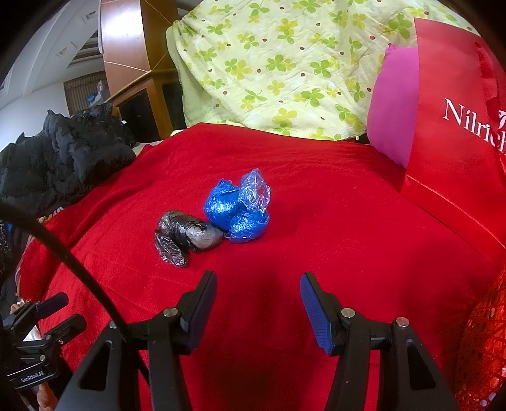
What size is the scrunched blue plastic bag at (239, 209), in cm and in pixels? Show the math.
Actual size ≈ 8.0 cm
Edges: (232, 184), (249, 240)
Size in the image = √((249 − 232)² + (240 − 184)²) = 59 px
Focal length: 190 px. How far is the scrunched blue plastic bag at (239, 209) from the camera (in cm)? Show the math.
Depth = focal length × actual size / size in the image = 190 × 8.0 / 59 = 25.8 cm
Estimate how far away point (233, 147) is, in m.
0.557
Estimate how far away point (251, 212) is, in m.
0.236
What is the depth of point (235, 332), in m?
0.165
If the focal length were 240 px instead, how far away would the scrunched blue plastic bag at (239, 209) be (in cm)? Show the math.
Depth = focal length × actual size / size in the image = 240 × 8.0 / 59 = 32.5 cm
